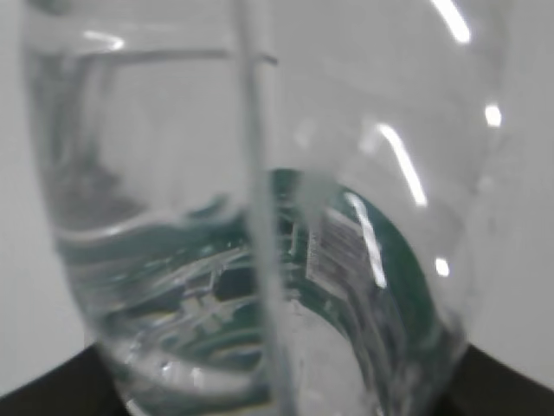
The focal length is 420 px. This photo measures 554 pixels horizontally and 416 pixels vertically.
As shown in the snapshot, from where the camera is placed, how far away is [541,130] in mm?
293

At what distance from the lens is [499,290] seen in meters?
0.278

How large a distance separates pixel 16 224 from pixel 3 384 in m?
0.115

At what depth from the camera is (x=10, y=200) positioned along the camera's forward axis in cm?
32.7

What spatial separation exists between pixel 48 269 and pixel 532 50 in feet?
1.374

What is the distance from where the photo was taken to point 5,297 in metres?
0.310

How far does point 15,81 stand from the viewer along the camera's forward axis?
1.119 feet

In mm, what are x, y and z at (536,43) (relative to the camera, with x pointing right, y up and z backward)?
(182, 105, -303)

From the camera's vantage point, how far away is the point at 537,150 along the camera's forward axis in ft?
0.957

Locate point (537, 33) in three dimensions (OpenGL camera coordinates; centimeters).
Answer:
(18.4, 11.3, -30.5)

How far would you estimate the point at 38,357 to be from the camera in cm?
34.3

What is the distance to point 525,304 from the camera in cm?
28.0

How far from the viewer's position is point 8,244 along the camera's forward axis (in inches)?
12.55

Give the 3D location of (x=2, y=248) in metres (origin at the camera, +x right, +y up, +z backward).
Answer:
(-0.202, -0.040, -0.312)

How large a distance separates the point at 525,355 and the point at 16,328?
35.4 cm
